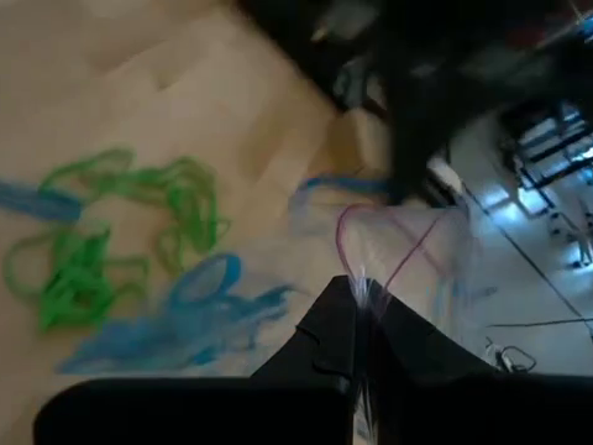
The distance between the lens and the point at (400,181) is 19.1 centimetres.
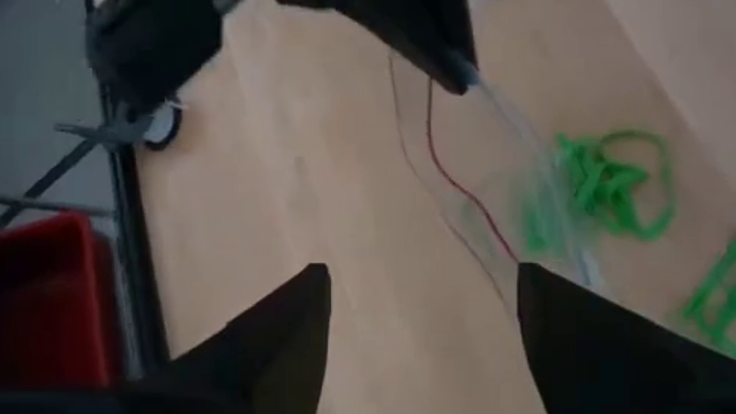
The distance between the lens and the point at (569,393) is 8.3 centimetres.
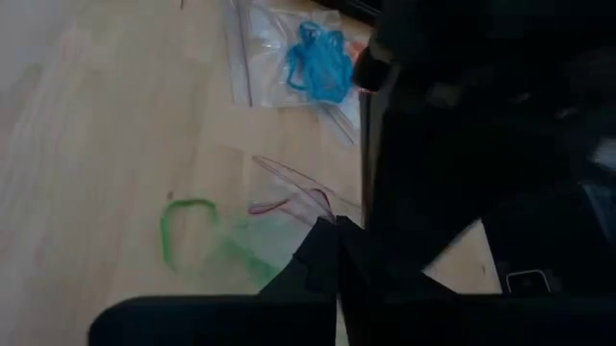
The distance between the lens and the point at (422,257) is 10.5 centimetres.
